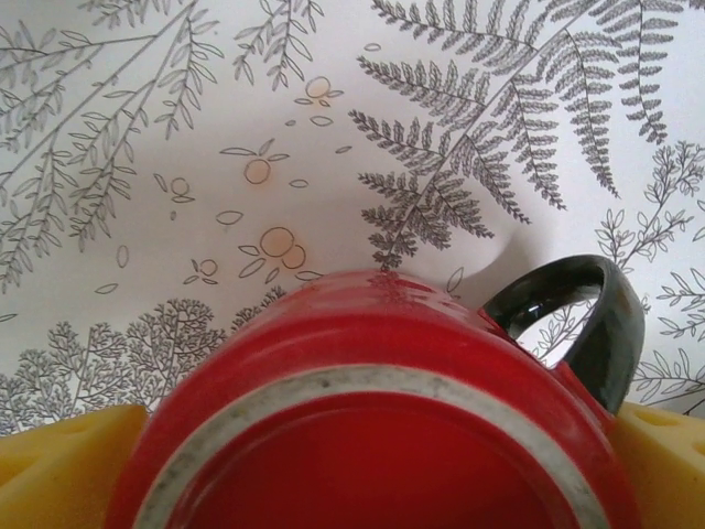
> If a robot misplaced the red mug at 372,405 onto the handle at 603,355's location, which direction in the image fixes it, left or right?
left
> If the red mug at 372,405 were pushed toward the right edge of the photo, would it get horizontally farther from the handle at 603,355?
no
